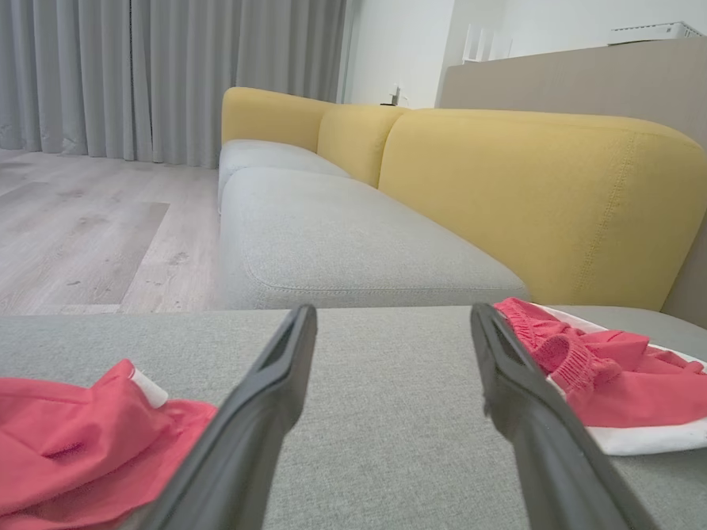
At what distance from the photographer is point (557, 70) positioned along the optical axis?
1.16 meters

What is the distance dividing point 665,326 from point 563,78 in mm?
912

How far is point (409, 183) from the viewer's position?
1.41 meters

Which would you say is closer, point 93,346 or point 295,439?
point 295,439

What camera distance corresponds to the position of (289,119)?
2679mm

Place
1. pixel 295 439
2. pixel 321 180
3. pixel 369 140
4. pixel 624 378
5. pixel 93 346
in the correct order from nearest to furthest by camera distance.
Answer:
pixel 295 439, pixel 624 378, pixel 93 346, pixel 321 180, pixel 369 140

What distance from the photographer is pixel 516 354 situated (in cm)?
8.1

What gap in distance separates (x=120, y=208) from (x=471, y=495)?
7.183ft

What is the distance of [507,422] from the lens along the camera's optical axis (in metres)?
0.08

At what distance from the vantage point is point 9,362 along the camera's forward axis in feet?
0.97

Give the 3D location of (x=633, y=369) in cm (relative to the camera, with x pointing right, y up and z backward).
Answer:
(24.1, -9.0, -30.3)

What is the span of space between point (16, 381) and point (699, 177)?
996 millimetres

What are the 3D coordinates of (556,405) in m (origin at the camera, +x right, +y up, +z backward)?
(0.038, -0.026, -0.067)

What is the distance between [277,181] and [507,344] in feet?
3.98

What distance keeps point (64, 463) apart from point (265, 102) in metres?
2.75

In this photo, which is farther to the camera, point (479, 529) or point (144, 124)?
point (144, 124)

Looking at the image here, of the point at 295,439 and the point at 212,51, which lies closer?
the point at 295,439

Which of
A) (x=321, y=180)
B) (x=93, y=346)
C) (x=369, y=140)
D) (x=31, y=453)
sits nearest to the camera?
(x=31, y=453)

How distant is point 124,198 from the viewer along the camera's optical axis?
2.18 meters

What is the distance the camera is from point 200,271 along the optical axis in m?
1.40

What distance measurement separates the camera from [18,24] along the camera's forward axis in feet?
9.23

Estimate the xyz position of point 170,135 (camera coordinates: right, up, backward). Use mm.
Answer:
(-1471, 1045, -3330)

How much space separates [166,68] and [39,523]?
365.0 cm
